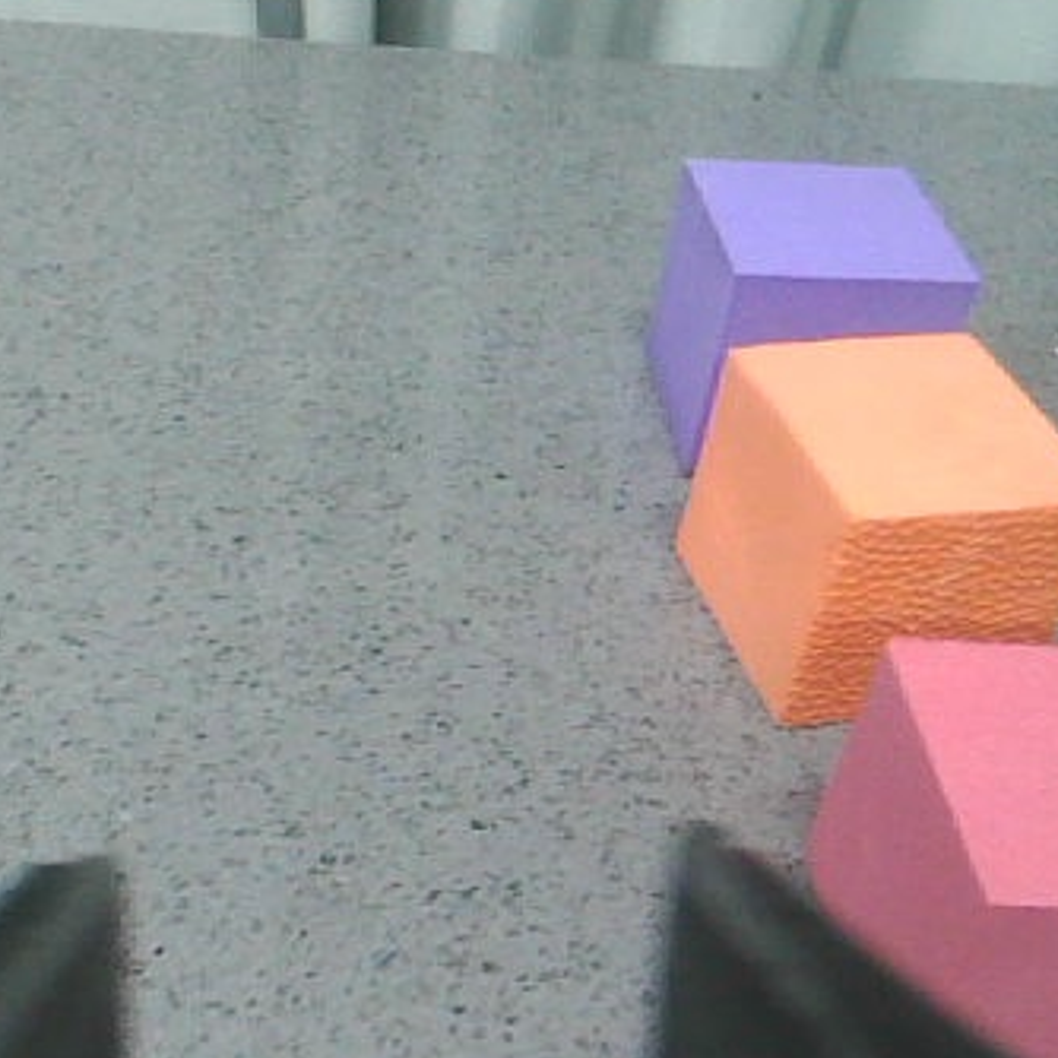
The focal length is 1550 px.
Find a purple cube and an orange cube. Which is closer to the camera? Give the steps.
Purple cube: pixel (783, 248), depth ≈ 38.2 cm
Orange cube: pixel (882, 489), depth ≈ 30.8 cm
Compare the depths: 30.8 < 38.2
Closer to the camera: orange cube
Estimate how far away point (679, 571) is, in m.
0.38
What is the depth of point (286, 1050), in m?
0.27
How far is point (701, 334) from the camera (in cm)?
39.9
